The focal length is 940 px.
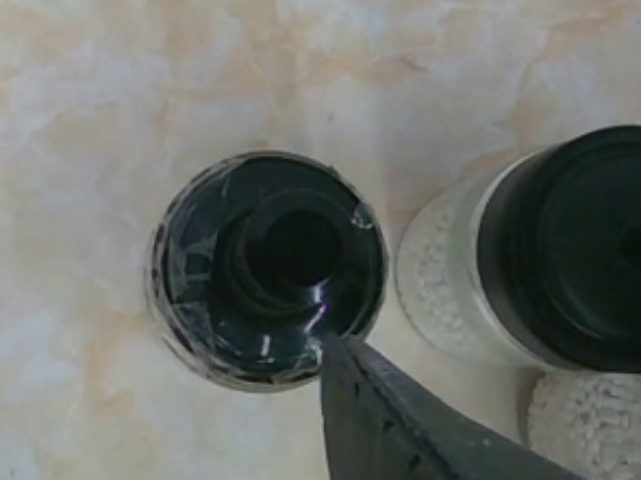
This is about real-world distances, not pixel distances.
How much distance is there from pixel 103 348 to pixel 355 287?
0.132 meters

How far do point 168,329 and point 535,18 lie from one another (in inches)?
8.04

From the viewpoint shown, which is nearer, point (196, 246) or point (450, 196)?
point (196, 246)

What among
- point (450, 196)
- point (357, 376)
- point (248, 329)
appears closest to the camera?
point (357, 376)

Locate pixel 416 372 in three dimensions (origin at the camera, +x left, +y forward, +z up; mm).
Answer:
(-33, 347, -47)

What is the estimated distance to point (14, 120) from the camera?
330 mm

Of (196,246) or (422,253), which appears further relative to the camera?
(422,253)

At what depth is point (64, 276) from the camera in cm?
32.8

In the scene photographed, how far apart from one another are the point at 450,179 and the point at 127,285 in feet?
0.406

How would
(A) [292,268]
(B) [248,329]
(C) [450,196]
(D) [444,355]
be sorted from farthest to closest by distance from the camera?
(D) [444,355]
(C) [450,196]
(B) [248,329]
(A) [292,268]

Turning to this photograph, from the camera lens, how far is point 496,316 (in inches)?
10.16

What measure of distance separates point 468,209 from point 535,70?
0.111 metres

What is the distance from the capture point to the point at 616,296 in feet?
0.796

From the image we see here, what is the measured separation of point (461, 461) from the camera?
0.098 m

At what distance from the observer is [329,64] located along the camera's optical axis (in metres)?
0.352

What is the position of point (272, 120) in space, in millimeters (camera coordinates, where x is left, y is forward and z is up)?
(18, 347, 44)

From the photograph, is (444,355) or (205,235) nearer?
(205,235)

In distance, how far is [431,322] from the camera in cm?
32.6

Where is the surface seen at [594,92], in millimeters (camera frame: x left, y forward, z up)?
(-98, 368, 54)

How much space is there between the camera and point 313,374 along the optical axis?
0.235 metres

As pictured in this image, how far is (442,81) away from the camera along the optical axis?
359 millimetres

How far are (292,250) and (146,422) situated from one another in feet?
0.505

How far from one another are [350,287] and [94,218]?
137 mm
